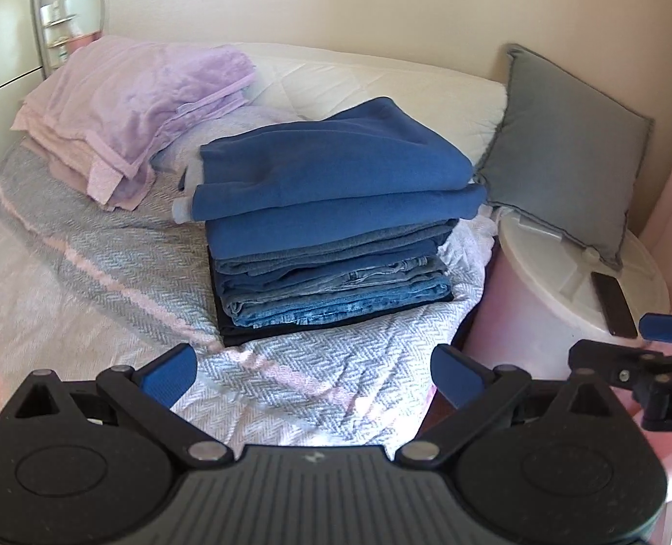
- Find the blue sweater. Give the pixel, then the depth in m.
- column 330, row 163, 0.350 metres
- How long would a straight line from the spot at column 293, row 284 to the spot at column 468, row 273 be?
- The Euclidean distance from the spot at column 293, row 284 to the spot at column 468, row 273 measures 0.274 metres.
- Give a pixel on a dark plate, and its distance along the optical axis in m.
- I can't spot any dark plate.
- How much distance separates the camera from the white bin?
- The camera depth at the white bin is 0.552 metres.
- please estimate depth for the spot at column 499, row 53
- The spot at column 499, row 53 has a depth from the camera of 0.671 metres.
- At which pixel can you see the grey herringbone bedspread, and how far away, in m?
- column 92, row 285, 0.466 metres
